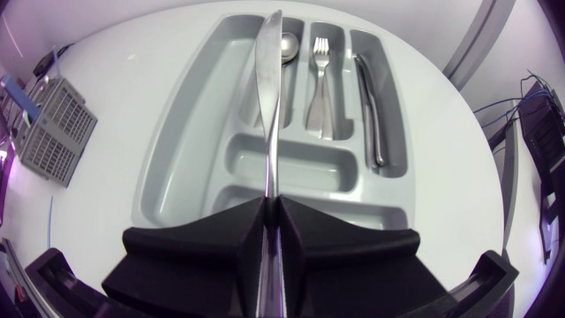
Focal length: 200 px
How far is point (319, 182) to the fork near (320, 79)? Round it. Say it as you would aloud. Fifteen centimetres.
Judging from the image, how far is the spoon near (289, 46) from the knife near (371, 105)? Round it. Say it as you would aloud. Sixteen centimetres.
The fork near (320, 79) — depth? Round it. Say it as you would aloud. Twenty-seven centimetres.
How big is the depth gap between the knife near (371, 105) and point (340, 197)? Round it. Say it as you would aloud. Nine centimetres.
